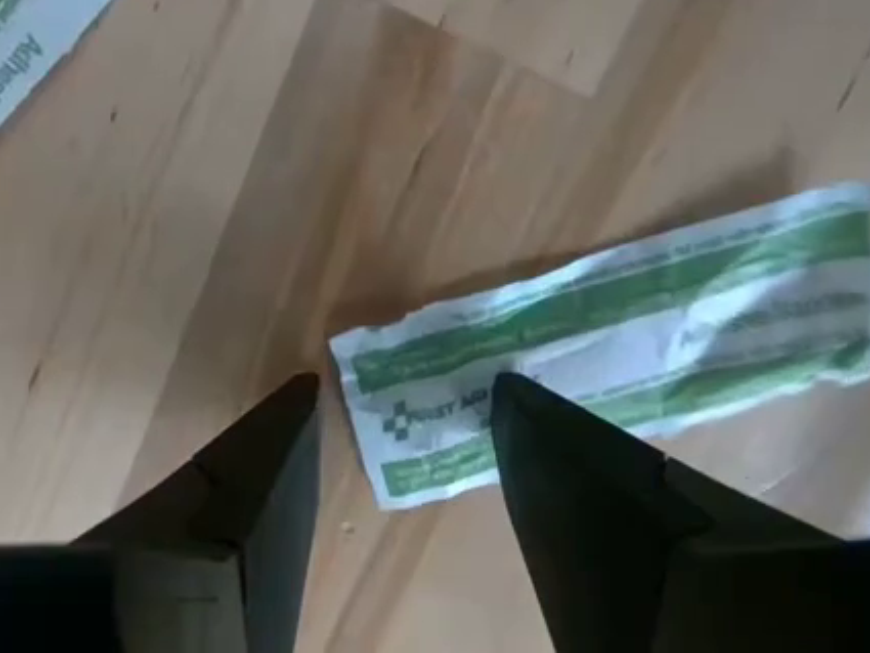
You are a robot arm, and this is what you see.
**Question:** If arms enter from the left and right edges of the photo and the nearer arm always does the grasp, should the right arm take the green-white strip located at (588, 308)?
A) no B) yes
**Answer:** B)

**Question:** If your gaze crosses the photo side to side and lands on the green-printed packet located at (737, 308) later than the green-white strip, which edge is it heading toward, left or right?
A) left B) right
**Answer:** B)

**Question:** Shifting the gripper to the camera's right: is that moving closer to the green-printed packet located at (737, 308)?
A) yes B) no
**Answer:** A)

